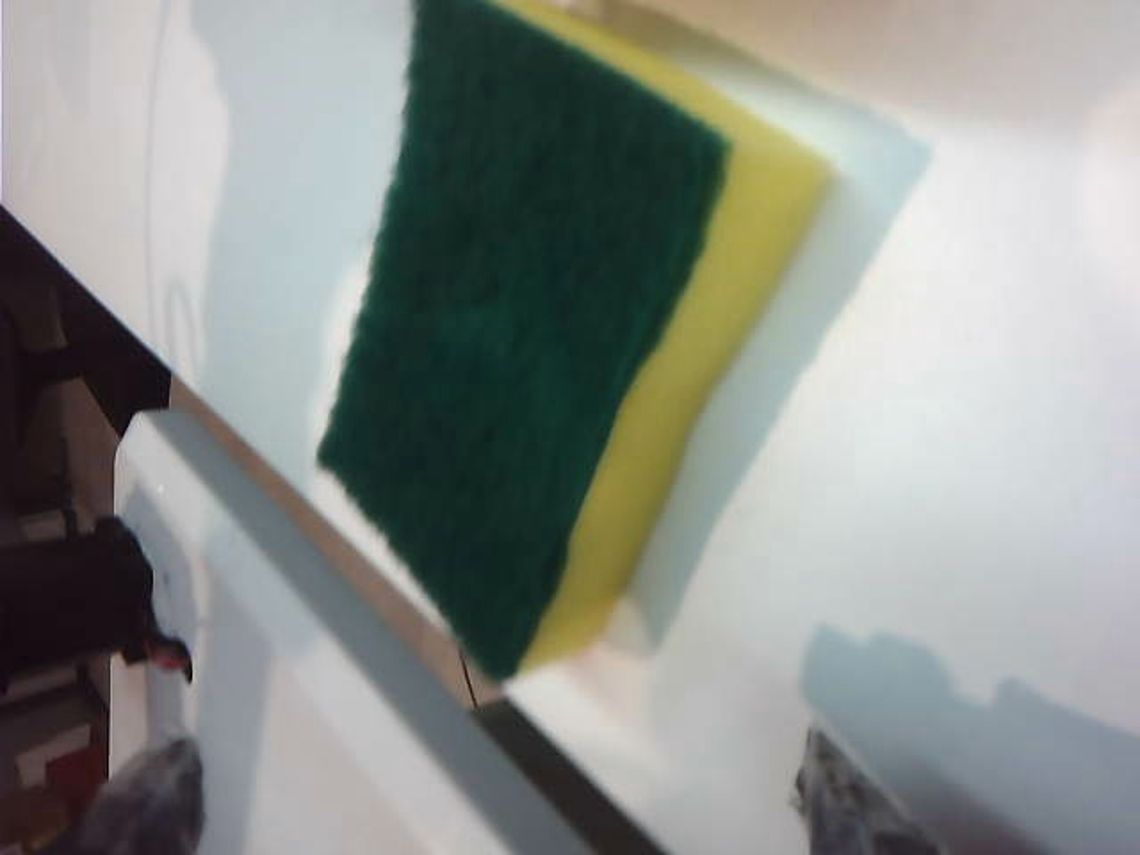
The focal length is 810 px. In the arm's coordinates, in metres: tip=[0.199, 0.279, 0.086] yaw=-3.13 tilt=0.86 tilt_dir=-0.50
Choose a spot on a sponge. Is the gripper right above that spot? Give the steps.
Sponge: pixel (595, 221)
Where the gripper would land: (778, 611)
Offset right in the picture: about -0.016 m
Offset up in the picture: about 0.062 m
Picture right, in the arm's axes = (cos(yaw), sin(yaw)) = (cos(-3.13), sin(-3.13)) = (-1.000, -0.012)
Picture up, in the arm's axes = (-sin(yaw), cos(yaw)) = (0.012, -1.000)
Move = offset right * picture right + offset up * picture up = -0.016 * (-1.000, -0.012) + 0.062 * (0.012, -1.000) = (0.017, -0.062) m
Target = tip + move = (0.199, 0.279) + (0.017, -0.062) = (0.216, 0.217) m
Distance to move = sqrt(0.017^2 + (-0.062)^2) = 0.064 m
Lined up (within 0.02 m)? 0.064 >= 0.02, so no
